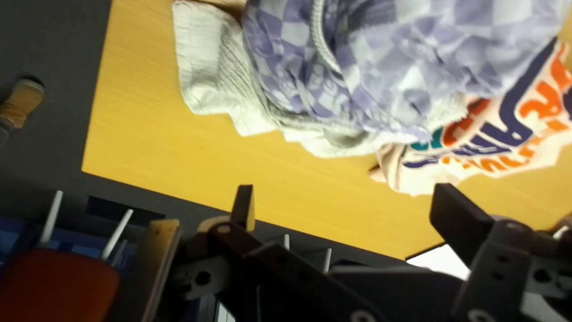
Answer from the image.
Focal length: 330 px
[request] Which has the larger distance to the camera, point column 439, row 167 or point column 434, row 209?
[reply] point column 439, row 167
[request] What's the range from the camera to point column 24, row 24 (cm)?
[reply] 110.2 centimeters
[request] Report the depth difference of point column 308, row 191 with respect to point column 102, row 65. Measure in cm.
[reply] 17.0 centimeters
[request] If you measured straight from point column 390, row 291 to point column 439, row 167 with a ruler, what would you get (cm)?
[reply] 31.9 centimeters
[request] From where this photo was taken, how far away is point column 390, row 291 (cm)?
[reply] 8.8 centimeters
[request] What is the Euclidean distance between point column 102, row 65 and point column 434, row 209 (cm)?
[reply] 32.9 centimeters
[request] I need the actual distance from point column 314, row 75 to point column 24, row 24, not the on-screen one. Measure in cm.
[reply] 134.4 centimeters
